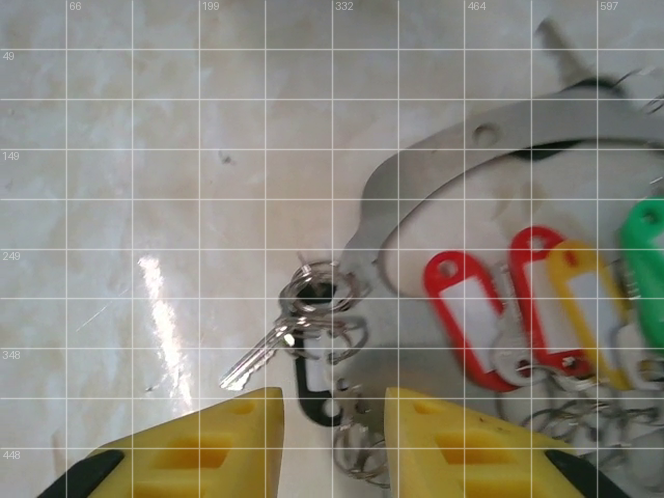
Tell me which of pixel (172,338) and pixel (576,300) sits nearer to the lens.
pixel (576,300)
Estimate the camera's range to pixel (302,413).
14.0 centimetres
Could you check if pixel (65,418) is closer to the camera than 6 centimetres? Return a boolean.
false
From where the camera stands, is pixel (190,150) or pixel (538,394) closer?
pixel (538,394)
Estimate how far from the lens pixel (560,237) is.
13.7 centimetres
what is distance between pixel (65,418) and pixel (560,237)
18.7 centimetres
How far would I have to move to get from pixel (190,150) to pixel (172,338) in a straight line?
7.7 centimetres
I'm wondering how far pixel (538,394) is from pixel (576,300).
3.4 centimetres
